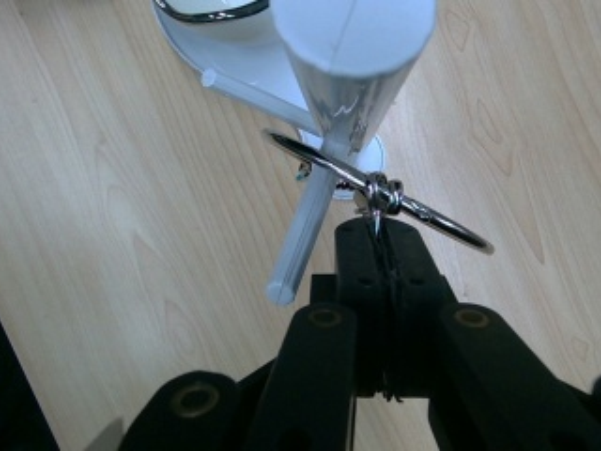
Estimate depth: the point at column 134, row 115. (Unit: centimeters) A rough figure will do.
31cm.
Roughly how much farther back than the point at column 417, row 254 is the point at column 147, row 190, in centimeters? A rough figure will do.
23cm.
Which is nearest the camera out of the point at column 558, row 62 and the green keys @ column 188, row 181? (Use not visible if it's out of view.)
not visible
